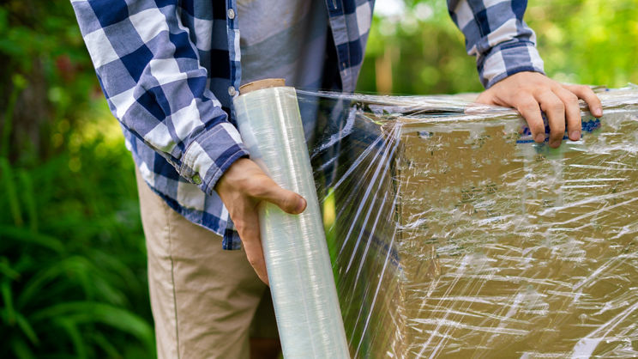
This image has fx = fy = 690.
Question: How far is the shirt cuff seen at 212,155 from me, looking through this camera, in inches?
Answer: Somewhere near 36.8 in.

